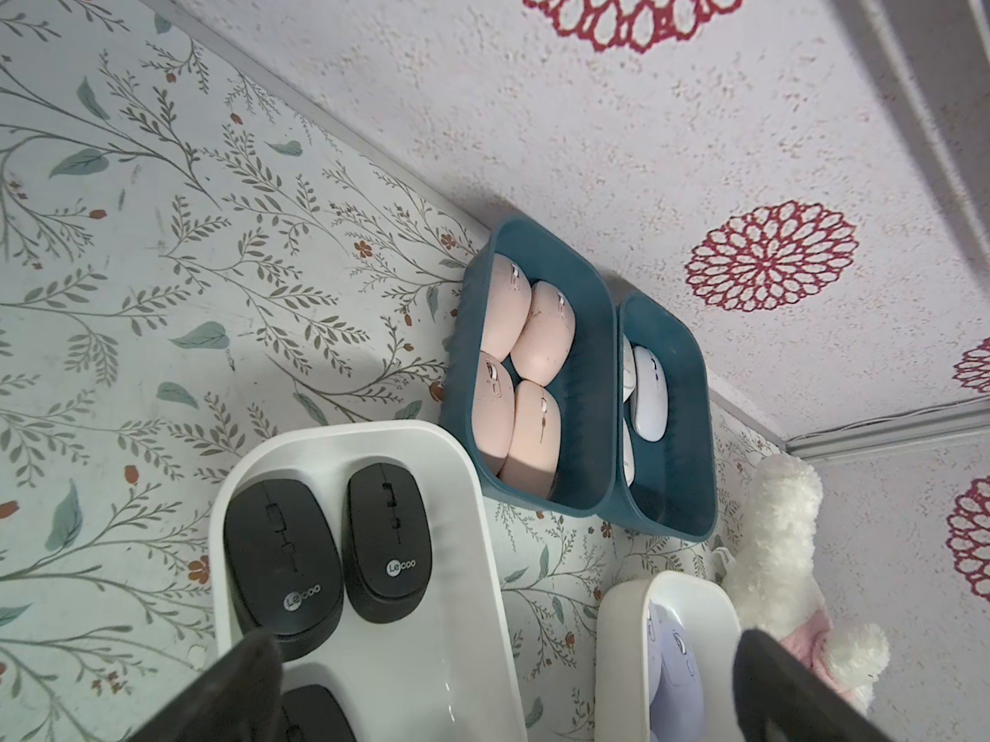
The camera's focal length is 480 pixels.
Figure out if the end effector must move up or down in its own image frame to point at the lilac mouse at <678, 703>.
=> down
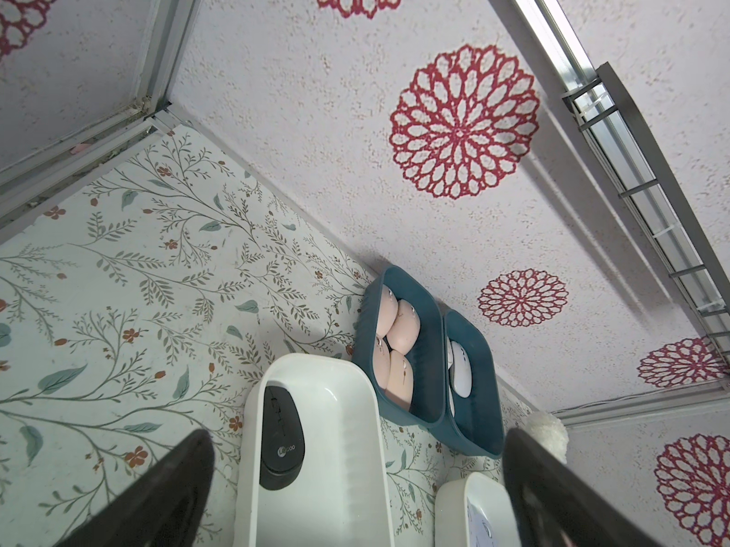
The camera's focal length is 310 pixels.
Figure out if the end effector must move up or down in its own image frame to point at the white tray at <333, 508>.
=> down
